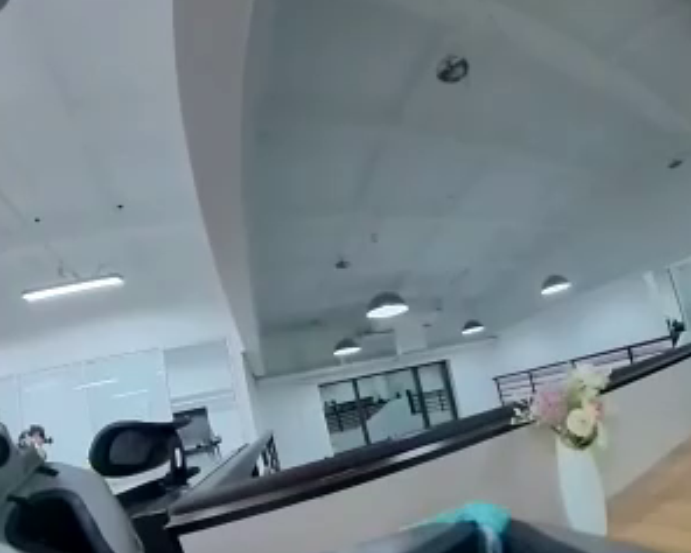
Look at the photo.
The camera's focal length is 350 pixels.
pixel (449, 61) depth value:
1.9 m
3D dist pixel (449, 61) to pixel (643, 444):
2.2 m
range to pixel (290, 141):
3.5 m
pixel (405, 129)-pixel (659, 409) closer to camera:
pixel (659, 409)
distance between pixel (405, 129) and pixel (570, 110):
1.7 m
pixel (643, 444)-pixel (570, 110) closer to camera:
pixel (643, 444)
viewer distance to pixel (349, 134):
3.4 m
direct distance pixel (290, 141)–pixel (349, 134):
0.5 m
